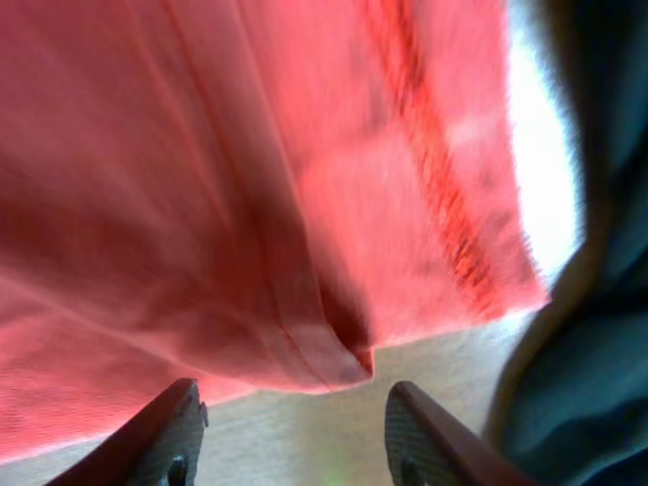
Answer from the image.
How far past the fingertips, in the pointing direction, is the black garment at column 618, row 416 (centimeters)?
1.0 cm

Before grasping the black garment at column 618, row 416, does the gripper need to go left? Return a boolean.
false

